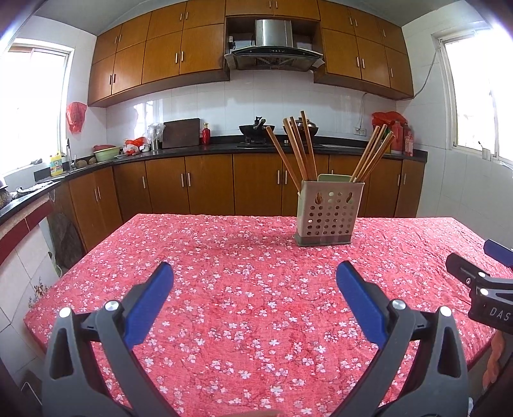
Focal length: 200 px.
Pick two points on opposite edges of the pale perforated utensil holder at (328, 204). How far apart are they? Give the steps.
Physical span ≈ 15.9 cm
Opposite edges: (325, 245), (333, 174)
Span in pixels = √((333 - 325)² + (245 - 174)²) = 71 px
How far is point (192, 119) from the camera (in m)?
1.850
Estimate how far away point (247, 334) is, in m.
0.213
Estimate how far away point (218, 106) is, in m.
1.855
